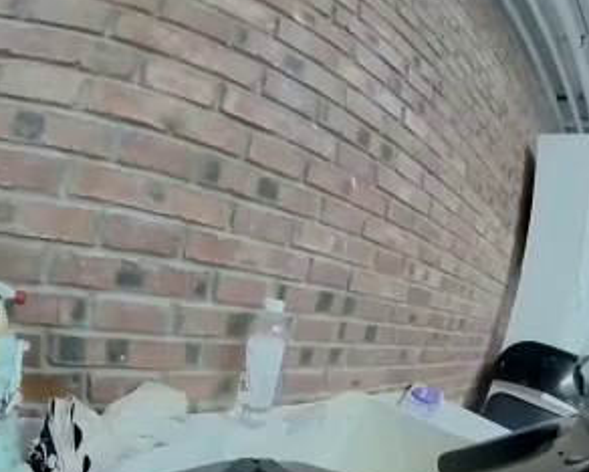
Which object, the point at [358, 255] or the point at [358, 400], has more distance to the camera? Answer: the point at [358, 255]
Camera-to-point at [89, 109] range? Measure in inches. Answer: around 13.9 inches
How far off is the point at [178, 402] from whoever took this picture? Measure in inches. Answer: around 14.2 inches
